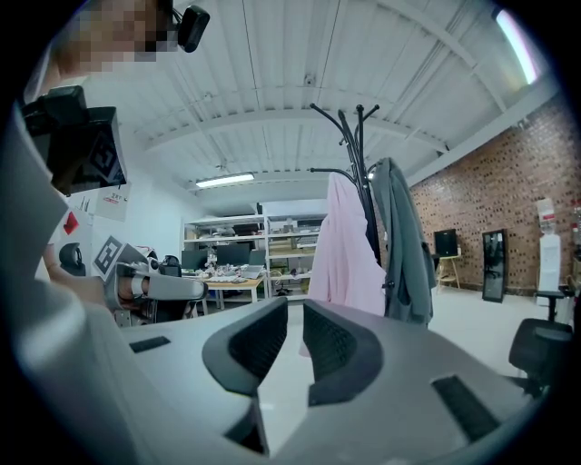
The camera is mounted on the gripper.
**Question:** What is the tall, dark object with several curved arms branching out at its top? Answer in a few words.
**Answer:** A coat rack

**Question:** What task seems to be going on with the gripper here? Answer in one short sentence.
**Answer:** The gripper seems to be handling clothes on a rack, either hanging them up or taking them down.

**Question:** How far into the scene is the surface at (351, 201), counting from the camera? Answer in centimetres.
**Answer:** 35.6

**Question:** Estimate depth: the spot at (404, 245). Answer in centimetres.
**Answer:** 30.7

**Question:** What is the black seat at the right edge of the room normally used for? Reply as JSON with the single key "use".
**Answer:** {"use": "sitting"}

